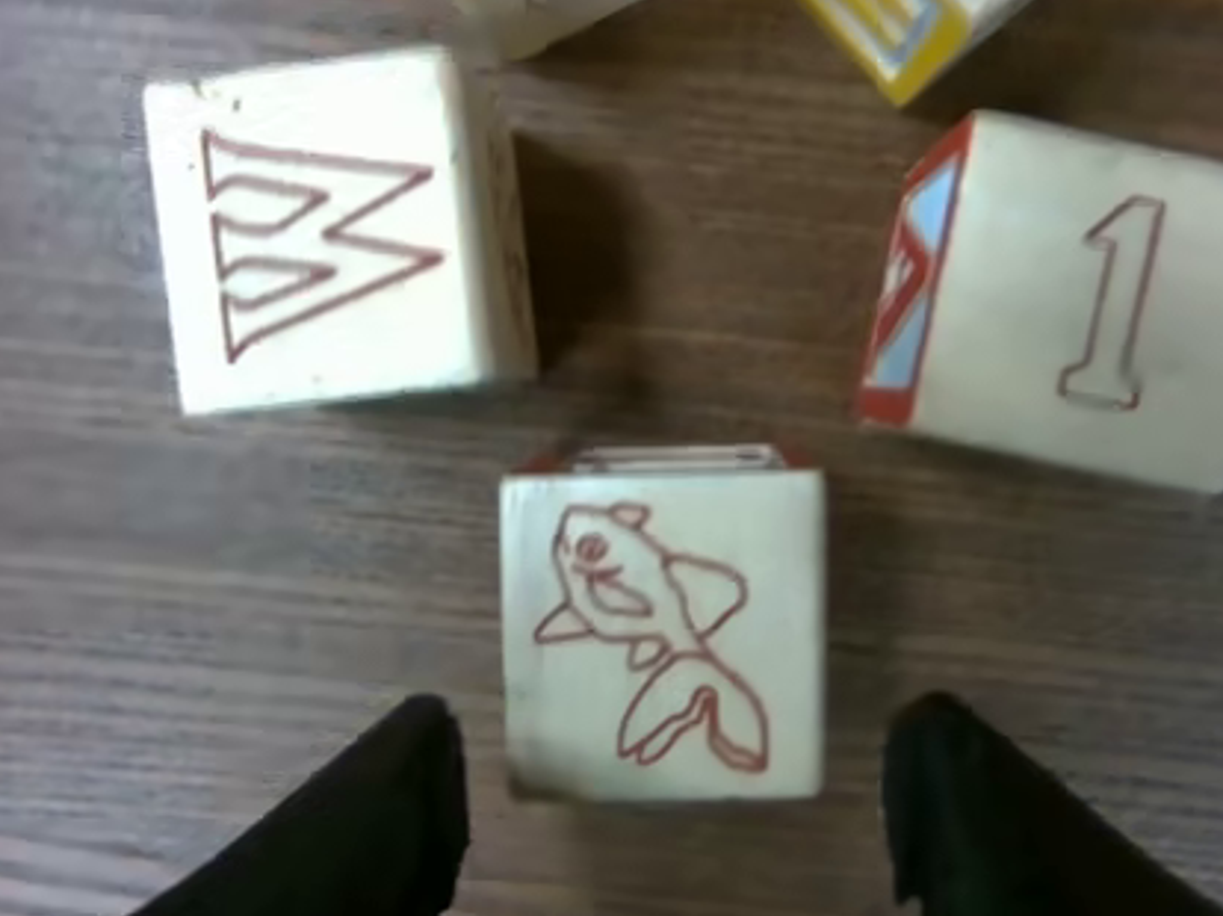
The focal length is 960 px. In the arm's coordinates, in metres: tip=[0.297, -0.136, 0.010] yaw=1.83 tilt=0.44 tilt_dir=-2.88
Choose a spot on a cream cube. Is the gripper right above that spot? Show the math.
Cream cube: pixel (1085, 261)
Where the gripper would land: (679, 747)
Offset right in the picture ≈ 0.036 m
Offset up in the picture ≈ 0.047 m
Picture right, in the arm's axes = (cos(yaw), sin(yaw)) = (cos(1.83), sin(1.83)) = (-0.256, 0.967)
Picture up, in the arm's axes = (-sin(yaw), cos(yaw)) = (-0.967, -0.256)
Move = offset right * picture right + offset up * picture up = 0.036 * (-0.256, 0.967) + 0.047 * (-0.967, -0.256) = (-0.055, 0.023) m
New position = tip + move = (0.297, -0.136) + (-0.055, 0.023) = (0.242, -0.113) m
Length of the move = sqrt((-0.055)^2 + 0.023^2) = 0.060 m
Lined up (within 0.02 m)? 0.060 >= 0.02, so no
